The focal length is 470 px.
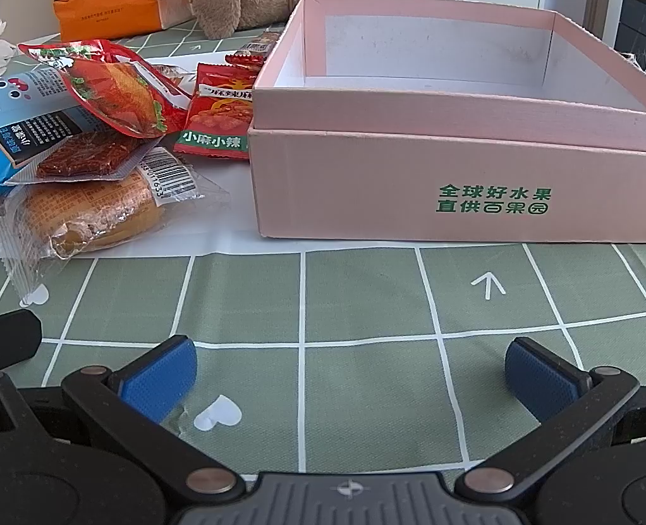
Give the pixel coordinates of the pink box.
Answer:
[471, 159]

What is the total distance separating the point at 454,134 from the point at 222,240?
11.0cm

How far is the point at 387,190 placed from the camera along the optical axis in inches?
7.28

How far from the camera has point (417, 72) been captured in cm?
34.0

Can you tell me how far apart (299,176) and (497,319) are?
0.094 metres

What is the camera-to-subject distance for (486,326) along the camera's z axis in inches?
6.56

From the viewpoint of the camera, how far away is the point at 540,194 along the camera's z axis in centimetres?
18.3

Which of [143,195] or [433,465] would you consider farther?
[143,195]

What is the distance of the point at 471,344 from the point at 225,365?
87 millimetres

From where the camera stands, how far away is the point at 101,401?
0.249ft

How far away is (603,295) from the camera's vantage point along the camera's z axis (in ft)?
0.568

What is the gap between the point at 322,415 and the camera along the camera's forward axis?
0.144 m

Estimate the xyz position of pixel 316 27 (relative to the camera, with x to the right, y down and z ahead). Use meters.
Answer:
(-0.006, -0.172, 0.317)

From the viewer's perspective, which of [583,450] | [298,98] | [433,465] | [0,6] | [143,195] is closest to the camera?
[583,450]

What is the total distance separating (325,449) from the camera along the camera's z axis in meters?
0.135

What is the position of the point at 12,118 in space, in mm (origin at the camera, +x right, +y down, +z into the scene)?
(-177, -77, 215)

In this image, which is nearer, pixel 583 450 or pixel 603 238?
pixel 583 450

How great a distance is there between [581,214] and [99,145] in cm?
22.8
